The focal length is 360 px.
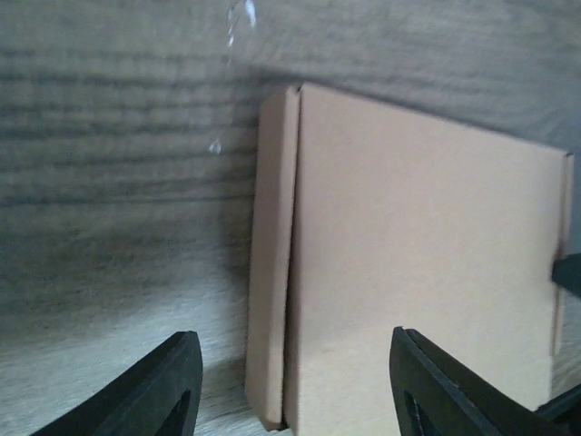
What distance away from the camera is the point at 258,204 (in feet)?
0.50

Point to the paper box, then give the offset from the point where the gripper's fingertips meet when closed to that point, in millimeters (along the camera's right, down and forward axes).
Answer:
[418, 272], offset (55, -11, 64)

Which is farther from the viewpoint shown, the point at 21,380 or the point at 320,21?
the point at 320,21

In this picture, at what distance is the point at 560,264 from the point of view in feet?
0.71

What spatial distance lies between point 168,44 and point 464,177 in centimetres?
14.7

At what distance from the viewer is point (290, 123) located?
132 mm

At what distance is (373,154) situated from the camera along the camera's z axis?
14.7 cm

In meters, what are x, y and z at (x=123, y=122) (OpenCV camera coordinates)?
(-0.066, -0.038, 0.136)

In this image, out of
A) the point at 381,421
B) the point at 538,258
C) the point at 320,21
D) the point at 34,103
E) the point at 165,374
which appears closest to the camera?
the point at 165,374

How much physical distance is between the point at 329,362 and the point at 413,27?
0.610 ft

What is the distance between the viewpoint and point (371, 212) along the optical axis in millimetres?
147

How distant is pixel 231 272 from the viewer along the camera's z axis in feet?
0.52

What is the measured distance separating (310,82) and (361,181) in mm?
62

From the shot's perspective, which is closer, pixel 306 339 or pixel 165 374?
pixel 165 374

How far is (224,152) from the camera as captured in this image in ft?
0.51

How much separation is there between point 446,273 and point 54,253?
0.542 feet

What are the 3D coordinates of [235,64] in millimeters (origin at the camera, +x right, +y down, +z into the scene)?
(-26, -69, 155)

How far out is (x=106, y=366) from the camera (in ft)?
0.45
